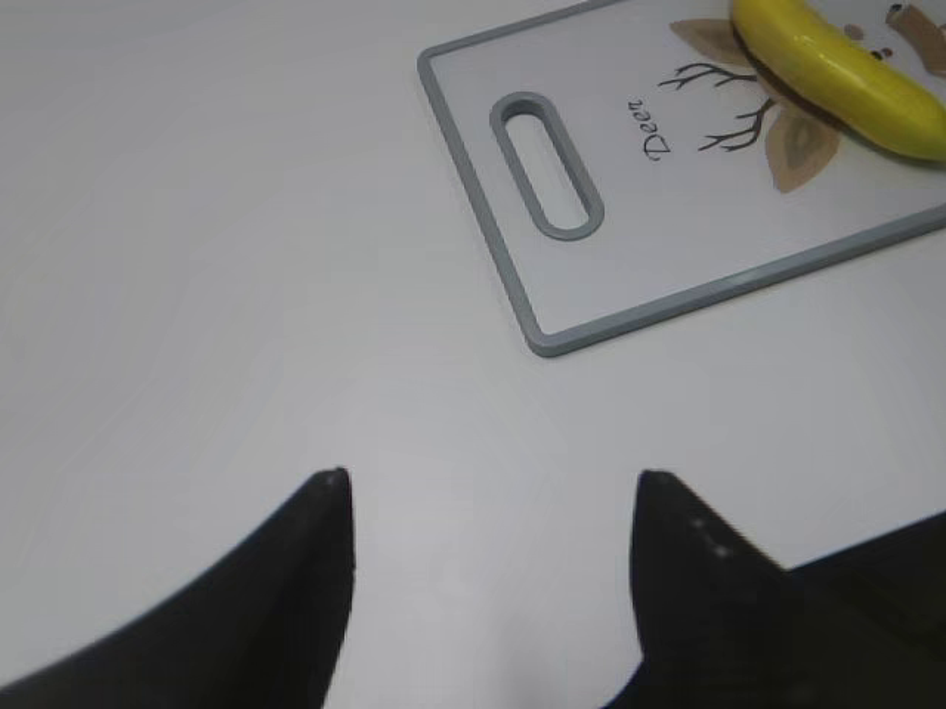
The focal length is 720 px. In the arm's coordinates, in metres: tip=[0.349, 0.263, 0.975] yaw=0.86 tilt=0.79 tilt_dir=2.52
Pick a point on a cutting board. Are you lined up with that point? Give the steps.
Cutting board: pixel (720, 191)
Spot straight below the gripper: (522, 609)
Error right in the picture ≈ 0.109 m
Error up in the picture ≈ 0.211 m
Picture right, in the arm's axes = (cos(yaw), sin(yaw)) = (cos(0.86), sin(0.86)) = (0.652, 0.758)
Picture up, in the arm's axes = (-sin(yaw), cos(yaw)) = (-0.758, 0.652)
Move = error right × picture right + error up × picture up = 0.109 × (0.652, 0.758) + 0.211 × (-0.758, 0.652) = (-0.089, 0.220) m
New position = tip + move = (0.349, 0.263) + (-0.089, 0.220) = (0.260, 0.483) m
Distance to move = √((-0.089)² + 0.220²) = 0.237 m
Lined up (within 0.02 m)? 0.237 ≥ 0.02, so no
